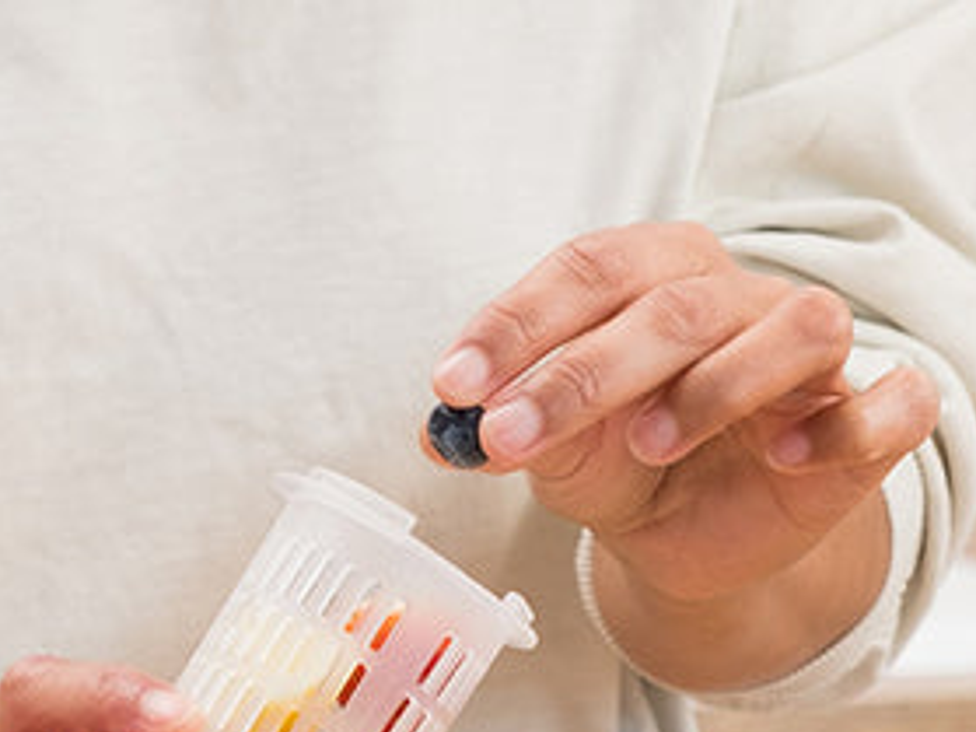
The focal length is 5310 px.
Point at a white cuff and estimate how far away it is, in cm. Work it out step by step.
Pixel: (834, 656)
Opposite edges: (627, 663), (911, 583)
Size in pixels = sqrt((911 - 627)^2 + (663 - 583)^2) = 295 px
Physical size ≈ 7.9 cm
Depth = focal length * physical size / size in pixels = 5310 * 7.9 / 295 = 142.2 cm
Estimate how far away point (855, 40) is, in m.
1.43
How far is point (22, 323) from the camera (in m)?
1.39
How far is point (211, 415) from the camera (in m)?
1.39
